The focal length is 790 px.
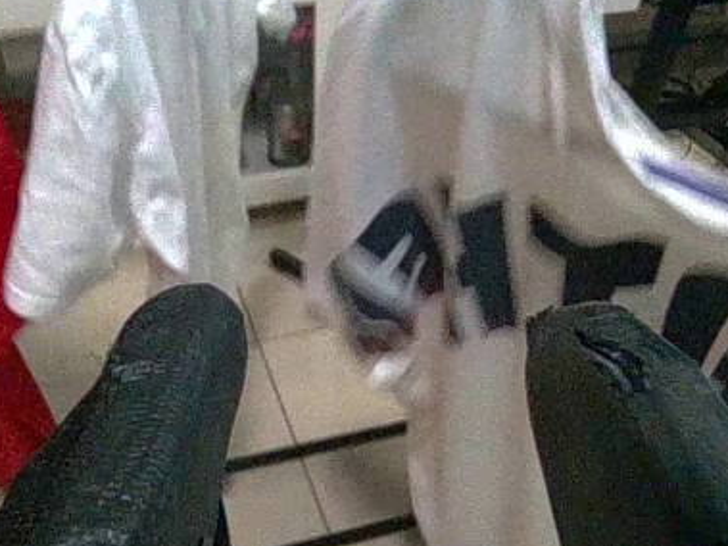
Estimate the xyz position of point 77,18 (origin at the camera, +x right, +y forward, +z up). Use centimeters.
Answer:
(-17.2, 45.7, 15.3)

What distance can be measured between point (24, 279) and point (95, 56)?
15.2cm

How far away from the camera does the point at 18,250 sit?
0.49m

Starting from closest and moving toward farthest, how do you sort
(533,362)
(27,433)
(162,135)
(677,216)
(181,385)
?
(181,385), (533,362), (677,216), (162,135), (27,433)

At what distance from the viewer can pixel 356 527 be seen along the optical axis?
3.241 feet

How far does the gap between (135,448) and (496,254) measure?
430mm

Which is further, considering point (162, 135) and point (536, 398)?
point (162, 135)

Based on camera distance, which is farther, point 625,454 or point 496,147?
point 496,147

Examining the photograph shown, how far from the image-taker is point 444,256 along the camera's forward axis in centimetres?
52.8

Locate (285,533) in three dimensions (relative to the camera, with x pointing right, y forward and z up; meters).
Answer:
(-0.099, 0.974, -0.327)

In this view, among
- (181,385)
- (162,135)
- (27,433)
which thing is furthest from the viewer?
(27,433)

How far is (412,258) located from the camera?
0.56m

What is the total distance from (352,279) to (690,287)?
0.26m

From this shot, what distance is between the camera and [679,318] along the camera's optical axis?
0.39m

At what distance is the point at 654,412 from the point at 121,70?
45.9 cm

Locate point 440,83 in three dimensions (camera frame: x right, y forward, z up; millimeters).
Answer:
(44, 450, 108)

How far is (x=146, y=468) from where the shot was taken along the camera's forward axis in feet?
0.21

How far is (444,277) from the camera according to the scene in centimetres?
54.0

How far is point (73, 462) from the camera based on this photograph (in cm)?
6.5

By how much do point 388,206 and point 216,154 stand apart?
0.20 m

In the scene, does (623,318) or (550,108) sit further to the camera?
(550,108)

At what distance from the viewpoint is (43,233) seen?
0.48m

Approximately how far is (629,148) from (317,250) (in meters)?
0.29
